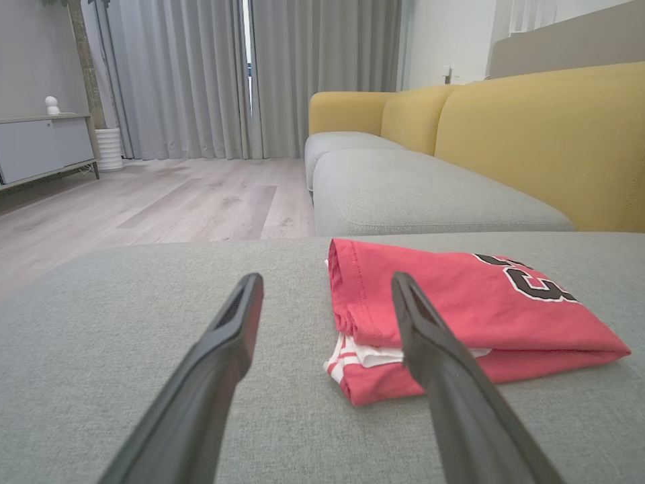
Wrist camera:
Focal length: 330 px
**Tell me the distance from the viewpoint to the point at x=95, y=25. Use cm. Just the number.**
319

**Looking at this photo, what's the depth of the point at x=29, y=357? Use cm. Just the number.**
25

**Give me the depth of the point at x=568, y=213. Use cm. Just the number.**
79

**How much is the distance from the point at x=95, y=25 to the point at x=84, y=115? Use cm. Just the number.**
140

